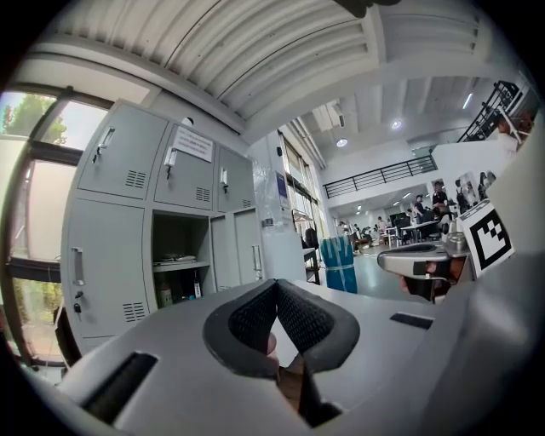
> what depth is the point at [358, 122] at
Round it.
410 centimeters
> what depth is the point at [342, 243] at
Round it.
156 centimeters
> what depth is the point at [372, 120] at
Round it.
385 centimeters
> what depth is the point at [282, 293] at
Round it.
9 centimeters
